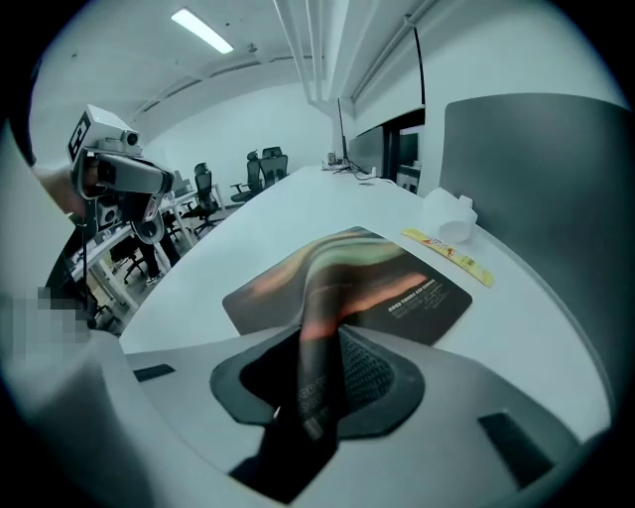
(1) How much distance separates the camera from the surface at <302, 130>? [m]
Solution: 2.547 meters
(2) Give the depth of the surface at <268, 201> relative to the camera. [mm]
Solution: 490 millimeters
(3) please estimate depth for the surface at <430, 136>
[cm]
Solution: 54.2 centimeters
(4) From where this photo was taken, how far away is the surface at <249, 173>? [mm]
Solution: 2446 millimeters
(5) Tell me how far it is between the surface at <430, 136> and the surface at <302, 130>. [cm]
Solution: 290.1 centimeters
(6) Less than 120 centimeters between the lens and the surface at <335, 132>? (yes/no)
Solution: No
